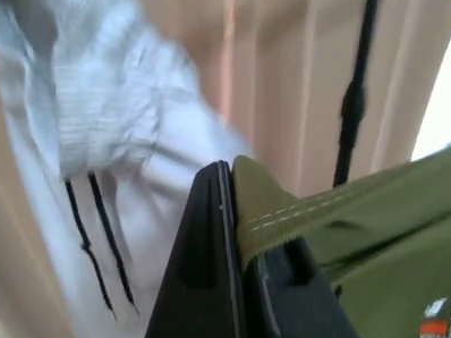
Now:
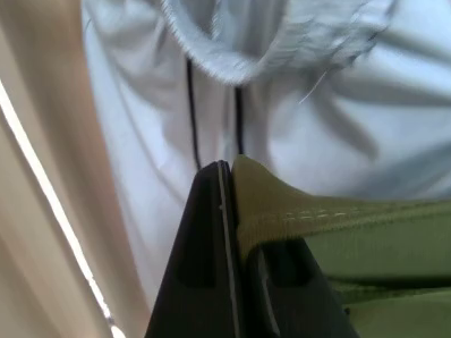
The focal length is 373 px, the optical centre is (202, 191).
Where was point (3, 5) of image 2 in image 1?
out of view
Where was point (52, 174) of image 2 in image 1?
out of view
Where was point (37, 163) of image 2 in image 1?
out of view
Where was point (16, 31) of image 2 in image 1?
out of view
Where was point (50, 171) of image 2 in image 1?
out of view
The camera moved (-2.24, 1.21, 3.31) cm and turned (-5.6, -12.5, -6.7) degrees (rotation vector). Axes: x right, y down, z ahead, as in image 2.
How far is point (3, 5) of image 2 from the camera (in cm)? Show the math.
Same point in image 1: out of view, so can't triangulate
Depth ≈ 39.7 cm
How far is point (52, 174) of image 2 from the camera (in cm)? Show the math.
Same point in image 1: out of view, so can't triangulate
Depth ≈ 56.6 cm
